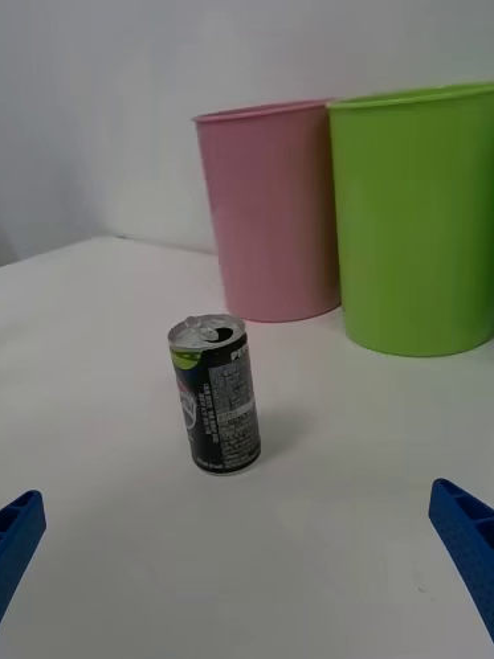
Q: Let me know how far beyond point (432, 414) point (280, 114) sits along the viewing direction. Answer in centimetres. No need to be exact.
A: 9
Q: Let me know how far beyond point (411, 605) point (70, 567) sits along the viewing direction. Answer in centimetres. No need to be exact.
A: 5
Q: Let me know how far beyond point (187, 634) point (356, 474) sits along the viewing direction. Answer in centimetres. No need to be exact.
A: 10
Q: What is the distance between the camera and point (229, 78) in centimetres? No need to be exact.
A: 69
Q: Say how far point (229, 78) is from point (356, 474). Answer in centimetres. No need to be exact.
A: 56
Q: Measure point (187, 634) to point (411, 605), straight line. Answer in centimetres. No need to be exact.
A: 11
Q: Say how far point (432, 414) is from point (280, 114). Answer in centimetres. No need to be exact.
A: 30
